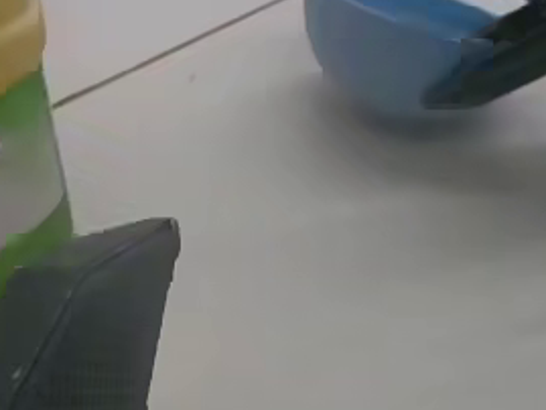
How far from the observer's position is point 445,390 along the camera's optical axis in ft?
0.917

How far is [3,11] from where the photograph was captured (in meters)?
0.173

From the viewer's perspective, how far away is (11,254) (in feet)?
0.641

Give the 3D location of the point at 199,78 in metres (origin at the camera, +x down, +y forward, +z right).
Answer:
(-0.072, 0.463, -0.040)

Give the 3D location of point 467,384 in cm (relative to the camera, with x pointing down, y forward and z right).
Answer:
(6.5, 28.2, 7.0)

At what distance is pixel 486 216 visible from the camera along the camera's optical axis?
0.361 metres

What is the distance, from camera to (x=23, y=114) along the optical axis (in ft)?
0.600

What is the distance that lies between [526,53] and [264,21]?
20.8cm

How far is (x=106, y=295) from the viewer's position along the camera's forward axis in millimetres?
79

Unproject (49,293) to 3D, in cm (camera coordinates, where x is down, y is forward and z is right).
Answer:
(0.8, 7.5, -2.0)

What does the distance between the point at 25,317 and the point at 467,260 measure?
28.4cm

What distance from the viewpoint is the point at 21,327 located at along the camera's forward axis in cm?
7.1

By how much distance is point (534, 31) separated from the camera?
358 millimetres

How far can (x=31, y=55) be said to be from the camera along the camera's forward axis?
0.583 ft
